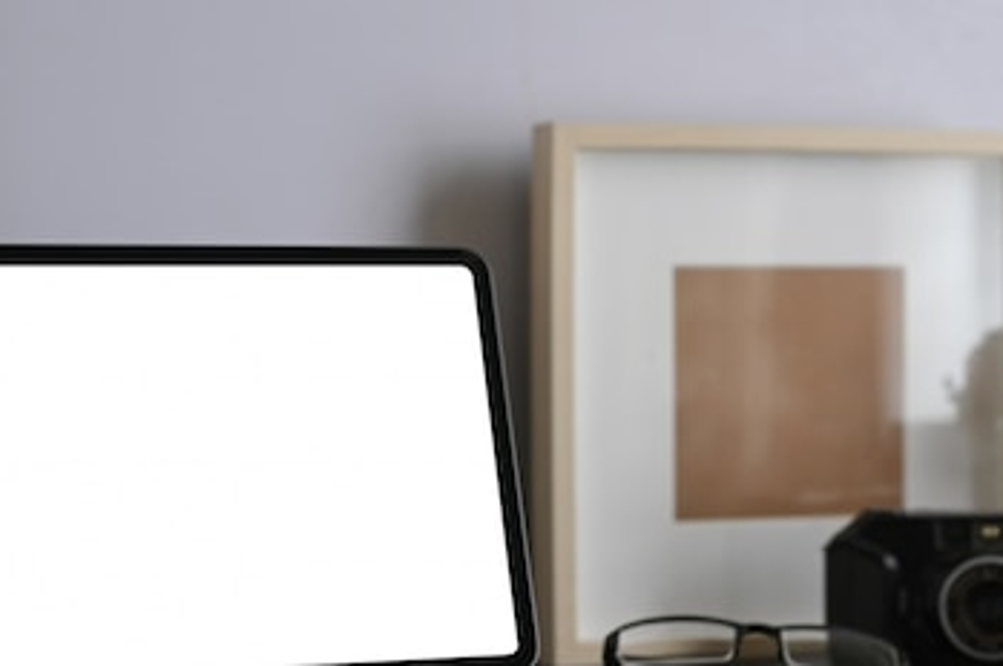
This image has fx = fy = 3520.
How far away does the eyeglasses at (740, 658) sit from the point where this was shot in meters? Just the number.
1.54
